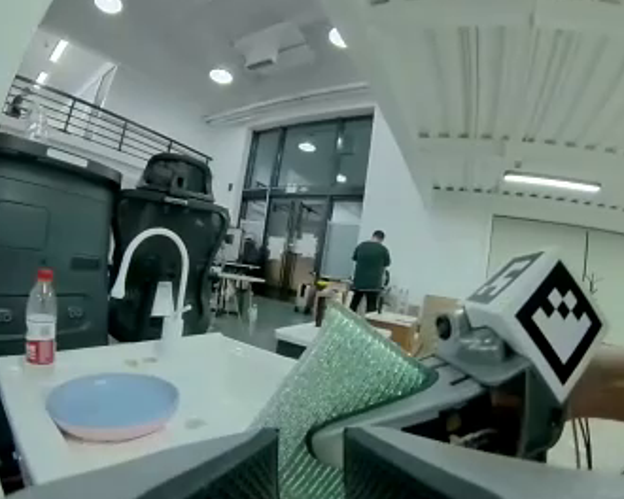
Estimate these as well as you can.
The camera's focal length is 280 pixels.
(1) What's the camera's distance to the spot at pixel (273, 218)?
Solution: around 6.99 m
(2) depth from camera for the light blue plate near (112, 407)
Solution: around 0.45 m
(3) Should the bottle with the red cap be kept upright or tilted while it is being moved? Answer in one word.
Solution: Upright
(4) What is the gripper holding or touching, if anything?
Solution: It appears to be holding a sparkly green pad that looks like a scrubbing sponge.
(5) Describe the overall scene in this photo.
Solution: A white sink unit with a curved white faucet, a blue plate and a bottle with a red cap stands in a large, bright indoor room. A person in a dark top stands in the background near some tables and boxes, with tall dark-framed windows behind. In the foreground are dark gripper jaws, a sparkly green item and a cube with a black and white marker pattern.
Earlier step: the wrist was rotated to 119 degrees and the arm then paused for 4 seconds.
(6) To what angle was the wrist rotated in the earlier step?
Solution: The wrist was rotated to 119 degrees.
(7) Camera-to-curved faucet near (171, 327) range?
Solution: around 0.74 m
